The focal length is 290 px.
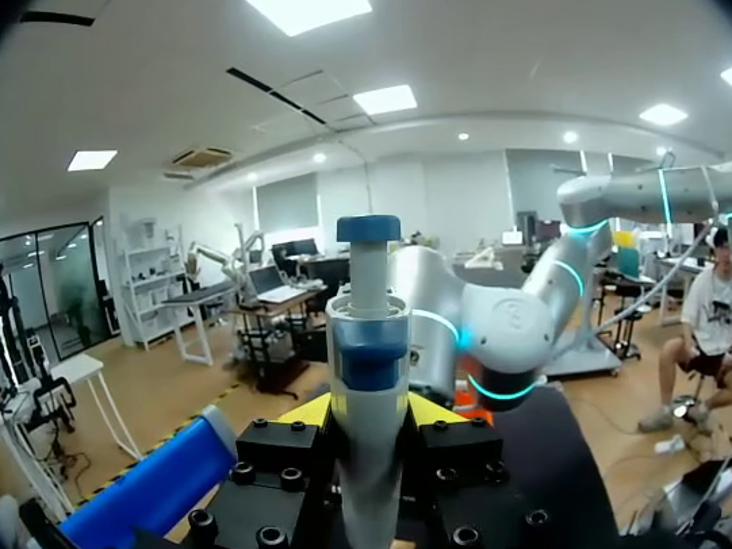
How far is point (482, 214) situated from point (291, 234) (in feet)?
12.523

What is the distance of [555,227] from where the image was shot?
168.12 inches

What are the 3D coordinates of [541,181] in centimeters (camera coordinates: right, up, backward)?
(318.9, 172.7, -434.5)

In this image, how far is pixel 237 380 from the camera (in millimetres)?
2368

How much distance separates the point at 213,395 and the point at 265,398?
53.7cm

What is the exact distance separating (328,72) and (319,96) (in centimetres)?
48.7

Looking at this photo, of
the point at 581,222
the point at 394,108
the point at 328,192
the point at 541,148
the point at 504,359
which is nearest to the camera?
the point at 504,359

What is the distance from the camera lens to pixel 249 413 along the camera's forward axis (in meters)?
1.841

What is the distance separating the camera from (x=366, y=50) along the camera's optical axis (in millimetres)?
1742

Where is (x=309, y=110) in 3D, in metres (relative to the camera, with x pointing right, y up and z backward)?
(-0.630, 1.842, -2.792)

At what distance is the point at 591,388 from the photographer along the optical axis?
148.4cm

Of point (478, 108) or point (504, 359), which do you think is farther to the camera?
point (478, 108)

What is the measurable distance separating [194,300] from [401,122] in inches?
129.23

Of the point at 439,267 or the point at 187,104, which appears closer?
the point at 439,267

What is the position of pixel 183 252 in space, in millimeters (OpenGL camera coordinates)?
(-3178, 424, -4283)

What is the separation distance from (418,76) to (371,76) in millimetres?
450

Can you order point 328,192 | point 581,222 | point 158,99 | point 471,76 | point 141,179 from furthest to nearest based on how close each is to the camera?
point 328,192 → point 141,179 → point 471,76 → point 158,99 → point 581,222

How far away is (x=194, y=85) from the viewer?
1.674 m

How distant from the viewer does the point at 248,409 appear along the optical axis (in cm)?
190.5

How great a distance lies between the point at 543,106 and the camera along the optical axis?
2.571 m

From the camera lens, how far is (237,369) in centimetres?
258.2

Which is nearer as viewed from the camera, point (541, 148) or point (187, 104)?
point (187, 104)

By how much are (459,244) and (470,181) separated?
45.32 inches
